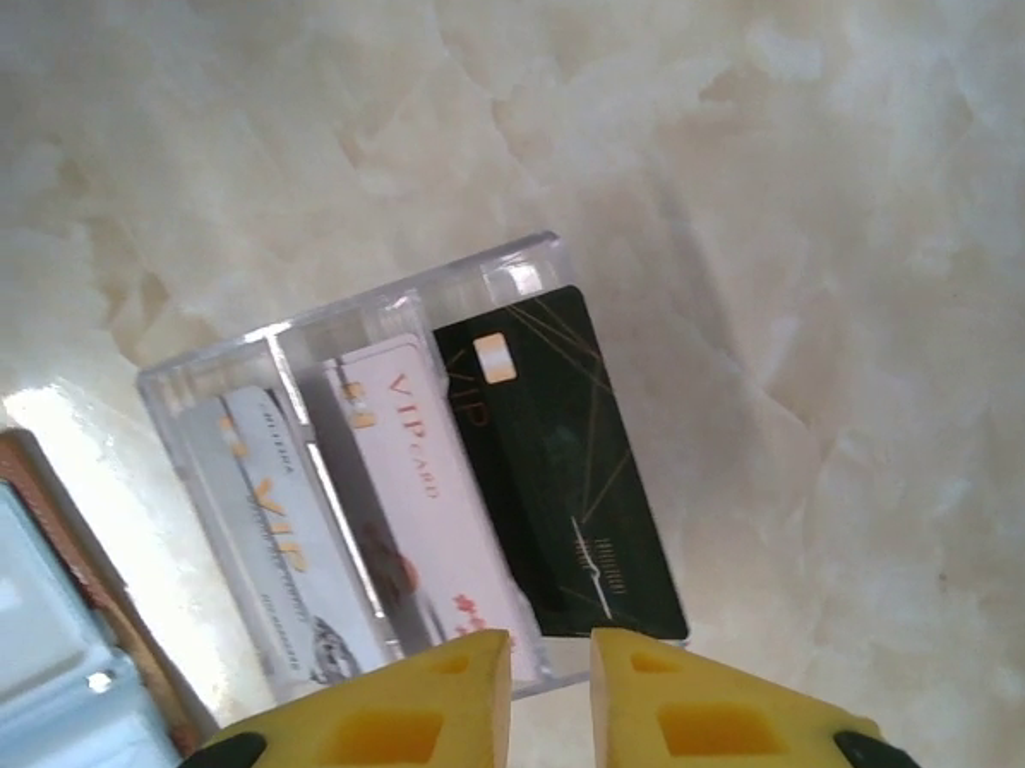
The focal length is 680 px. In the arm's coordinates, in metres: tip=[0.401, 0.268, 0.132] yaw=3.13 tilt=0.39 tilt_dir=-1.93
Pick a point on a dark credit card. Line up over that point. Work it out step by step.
Dark credit card: pixel (532, 391)
Going straight down, the gripper lands at: (509, 524)
Gap right in the image ≈ 0.005 m
Gap up in the image ≈ 0.034 m
Image right, in the arm's axes = (cos(yaw), sin(yaw)) = (cos(3.13), sin(3.13)) = (-1.000, 0.012)
Image up, in the arm's axes = (-sin(yaw), cos(yaw)) = (-0.012, -1.000)
Move = gap right · image right + gap up · image up = 0.005 · (-1.000, 0.012) + 0.034 · (-0.012, -1.000) = (-0.005, -0.034) m
Goal = tip + move = (0.401, 0.268) + (-0.005, -0.034) = (0.396, 0.234) m
Length of the move = √((-0.005)² + (-0.034)²) = 0.034 m
Lined up before the move (within 0.02 m)? 0.034 ≥ 0.02, so no
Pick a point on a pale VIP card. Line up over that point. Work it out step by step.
Pale VIP card: pixel (386, 386)
Going straight down, the gripper lands at: (509, 524)
Gap right in the image ≈ -0.028 m
Gap up in the image ≈ 0.035 m
Image right, in the arm's axes = (cos(yaw), sin(yaw)) = (cos(3.13), sin(3.13)) = (-1.000, 0.012)
Image up, in the arm's axes = (-sin(yaw), cos(yaw)) = (-0.012, -1.000)
Move = gap right · image right + gap up · image up = -0.028 · (-1.000, 0.012) + 0.035 · (-0.012, -1.000) = (0.028, -0.035) m
Goal = tip + move = (0.401, 0.268) + (0.028, -0.035) = (0.429, 0.233) m
Length of the move = √(0.028² + (-0.035)²) = 0.045 m
Lined up before the move (within 0.02 m)? 0.045 ≥ 0.02, so no
